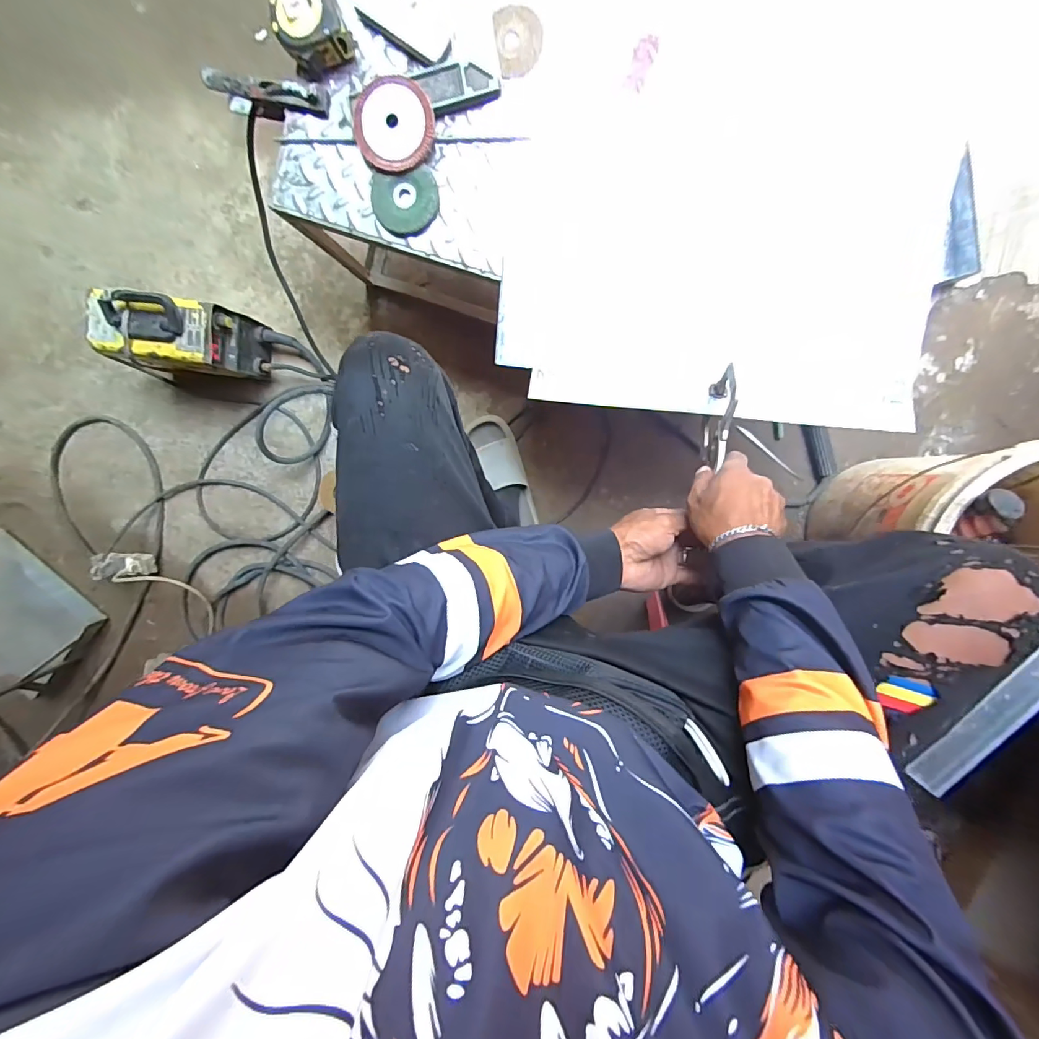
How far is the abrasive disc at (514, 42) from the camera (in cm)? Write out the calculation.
Edges: (511, 4), (523, 78)
True size ≈ 8.6 cm
Size in the image = sqrt((523 - 511)^2 + (78 - 4)^2) = 75 px
Focal length ≈ 470 px
Distance from the camera = focal length * true size / size in the image = 470 * 8.6 / 75 = 53.9 cm
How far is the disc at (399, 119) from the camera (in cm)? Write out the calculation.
Edges: (394, 75), (394, 175)
True size ≈ 12.0 cm
Size in the image = 175 - 75 = 100 px
Distance from the camera = focal length * true size / size in the image = 470 * 12.0 / 100 = 56.4 cm
